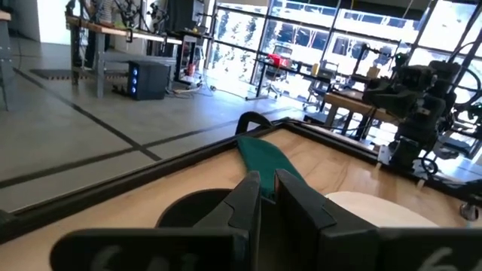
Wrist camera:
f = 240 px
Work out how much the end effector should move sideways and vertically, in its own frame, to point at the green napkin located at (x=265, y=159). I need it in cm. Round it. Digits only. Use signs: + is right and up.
4, -17
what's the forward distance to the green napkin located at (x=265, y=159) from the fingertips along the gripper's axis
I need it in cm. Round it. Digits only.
39
